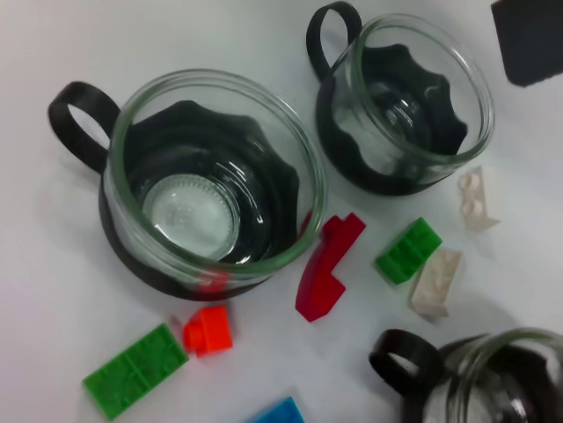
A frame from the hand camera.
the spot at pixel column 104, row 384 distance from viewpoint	175 millimeters
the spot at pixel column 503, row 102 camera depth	334 millimeters
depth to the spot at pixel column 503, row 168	311 millimeters
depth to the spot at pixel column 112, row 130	179 millimeters
